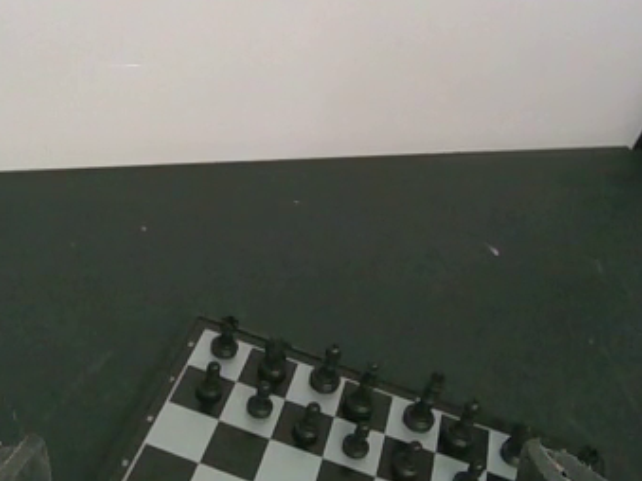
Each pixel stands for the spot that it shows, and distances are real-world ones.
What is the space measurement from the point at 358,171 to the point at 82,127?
0.254m

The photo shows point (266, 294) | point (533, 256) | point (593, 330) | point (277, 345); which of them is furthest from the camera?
point (533, 256)

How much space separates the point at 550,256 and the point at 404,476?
12.11 inches

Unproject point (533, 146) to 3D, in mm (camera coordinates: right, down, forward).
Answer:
(238, -106, 851)

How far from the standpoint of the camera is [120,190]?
1.963 ft

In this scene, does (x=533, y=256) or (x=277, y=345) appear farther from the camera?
(x=533, y=256)

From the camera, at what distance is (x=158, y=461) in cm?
39.6

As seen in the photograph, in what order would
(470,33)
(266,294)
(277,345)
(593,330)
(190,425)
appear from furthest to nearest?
1. (470,33)
2. (593,330)
3. (266,294)
4. (277,345)
5. (190,425)

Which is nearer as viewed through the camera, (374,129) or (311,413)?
(311,413)

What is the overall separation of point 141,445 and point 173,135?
1.073 ft

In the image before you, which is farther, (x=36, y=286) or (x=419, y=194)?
(x=419, y=194)

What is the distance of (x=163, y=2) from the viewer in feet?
1.875

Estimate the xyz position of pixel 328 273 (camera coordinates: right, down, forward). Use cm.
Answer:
(0.5, 2.5, 57.3)

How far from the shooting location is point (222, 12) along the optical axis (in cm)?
59.6

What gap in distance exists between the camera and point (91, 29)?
22.14 inches

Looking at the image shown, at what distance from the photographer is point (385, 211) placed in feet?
2.168

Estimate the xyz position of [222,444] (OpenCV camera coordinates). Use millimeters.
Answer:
(-55, 114, 414)

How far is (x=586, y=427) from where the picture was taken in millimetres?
510

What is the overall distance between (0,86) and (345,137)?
0.323m

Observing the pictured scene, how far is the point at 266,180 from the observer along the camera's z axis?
65.7cm

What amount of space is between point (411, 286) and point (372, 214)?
9.3cm

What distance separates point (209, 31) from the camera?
602 mm

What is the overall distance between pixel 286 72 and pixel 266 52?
0.099 feet
